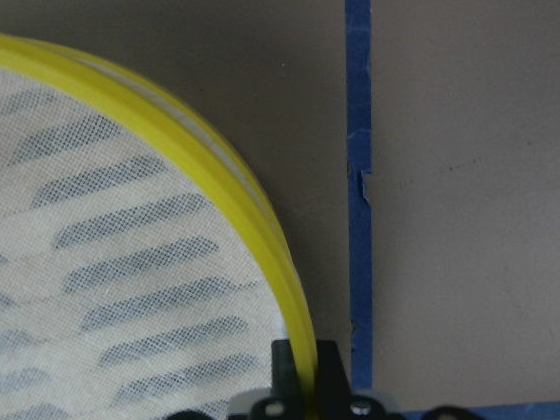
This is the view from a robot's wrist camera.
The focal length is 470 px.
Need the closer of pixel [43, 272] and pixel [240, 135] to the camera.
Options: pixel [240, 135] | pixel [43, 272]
pixel [43, 272]
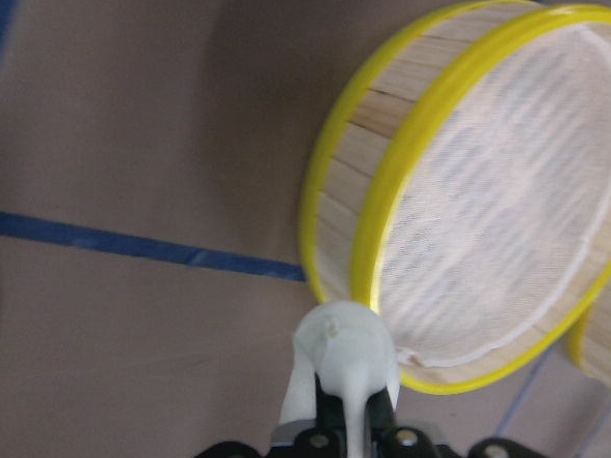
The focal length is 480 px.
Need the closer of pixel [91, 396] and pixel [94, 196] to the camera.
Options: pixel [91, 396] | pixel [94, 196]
pixel [94, 196]
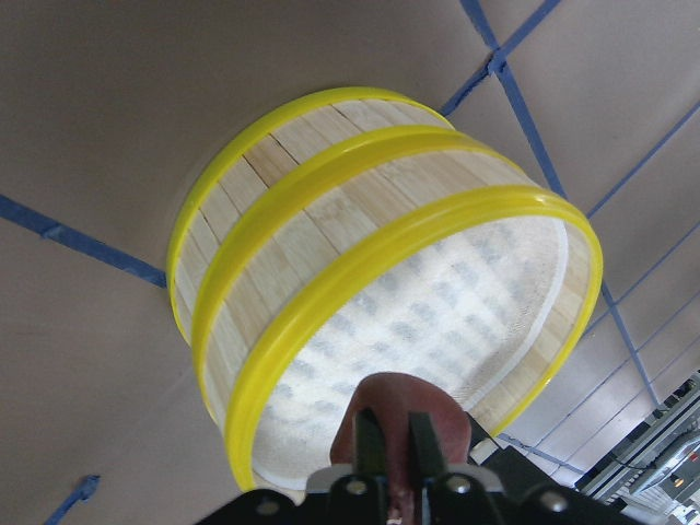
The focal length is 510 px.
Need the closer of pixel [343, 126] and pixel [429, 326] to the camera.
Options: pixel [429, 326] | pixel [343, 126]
pixel [343, 126]
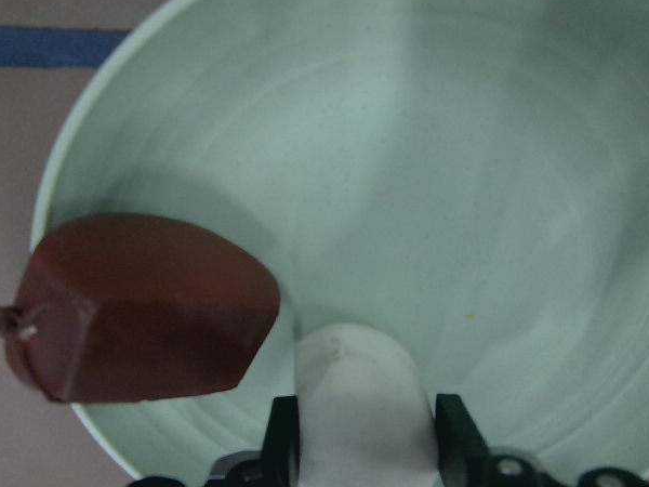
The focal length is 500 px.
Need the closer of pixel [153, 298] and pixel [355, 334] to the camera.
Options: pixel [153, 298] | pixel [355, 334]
pixel [153, 298]
